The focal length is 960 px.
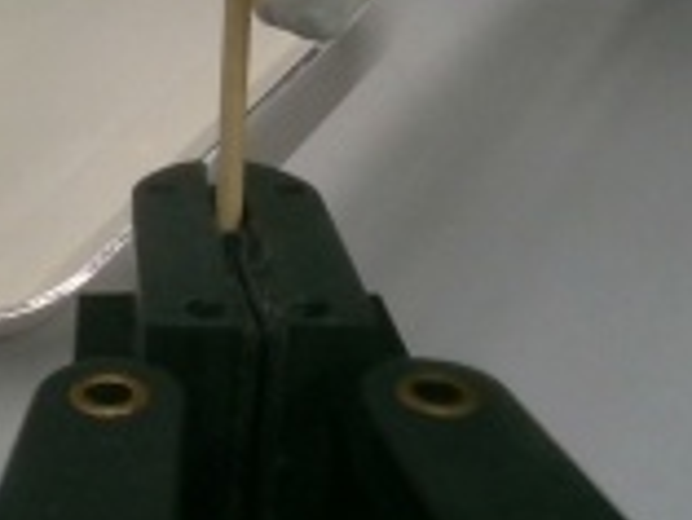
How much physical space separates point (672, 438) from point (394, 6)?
4.66 inches

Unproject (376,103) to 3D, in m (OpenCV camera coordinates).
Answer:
(0.006, -0.036, 0.223)

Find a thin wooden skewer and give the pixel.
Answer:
(240,72)

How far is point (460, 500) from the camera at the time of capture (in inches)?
2.56

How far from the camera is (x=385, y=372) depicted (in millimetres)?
78

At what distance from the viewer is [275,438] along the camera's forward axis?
0.274 ft

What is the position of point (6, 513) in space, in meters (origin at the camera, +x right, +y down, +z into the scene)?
(-0.021, 0.016, 0.059)

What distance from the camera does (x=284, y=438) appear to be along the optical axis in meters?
0.083

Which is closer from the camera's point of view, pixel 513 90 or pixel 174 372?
pixel 174 372

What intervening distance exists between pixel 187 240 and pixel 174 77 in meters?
0.123

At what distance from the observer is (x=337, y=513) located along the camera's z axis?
0.275 feet

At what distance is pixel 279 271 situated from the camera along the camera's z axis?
0.299ft

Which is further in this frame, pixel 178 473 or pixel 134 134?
pixel 134 134

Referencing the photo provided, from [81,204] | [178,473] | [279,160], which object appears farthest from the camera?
[279,160]

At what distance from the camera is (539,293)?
7.92 inches

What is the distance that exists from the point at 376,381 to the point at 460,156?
147 millimetres

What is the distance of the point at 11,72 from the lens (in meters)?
0.200
